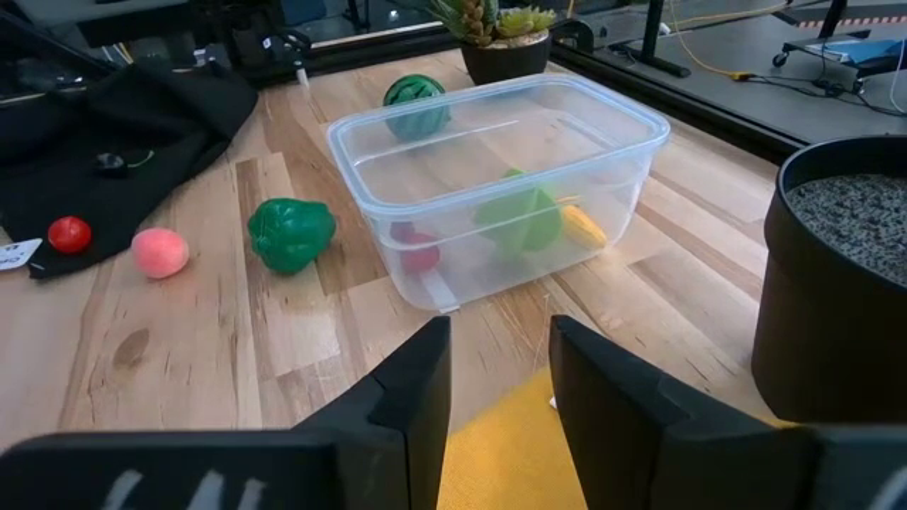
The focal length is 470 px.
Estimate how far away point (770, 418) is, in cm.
20.6
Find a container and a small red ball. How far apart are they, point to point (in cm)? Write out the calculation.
Container: pixel (474, 233), depth ≈ 23.0 cm
Small red ball: pixel (71, 231), depth ≈ 33.0 cm
Gap across the image ≈ 28.6 cm
Depth gap = 33.0 - 23.0 = 10.0 cm
Distance = √(gap across the image² + depth gap²) = √(28.6² + 10.0²) = 30.3 cm
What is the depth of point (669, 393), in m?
0.068
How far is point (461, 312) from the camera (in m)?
0.269
